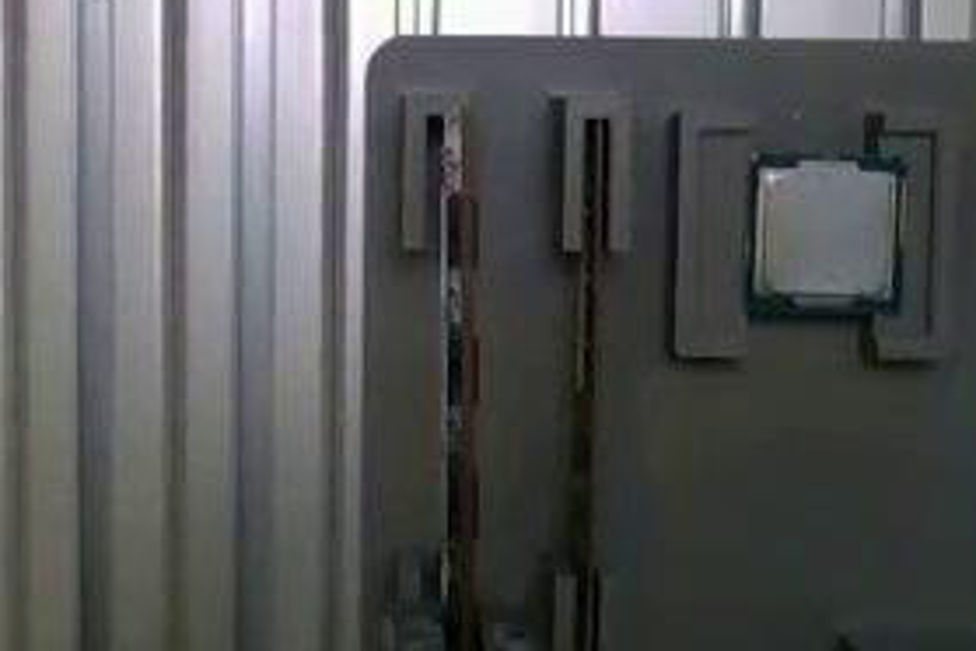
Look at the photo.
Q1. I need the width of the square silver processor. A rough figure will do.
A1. 3 cm.

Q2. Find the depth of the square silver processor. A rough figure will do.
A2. 32 cm.

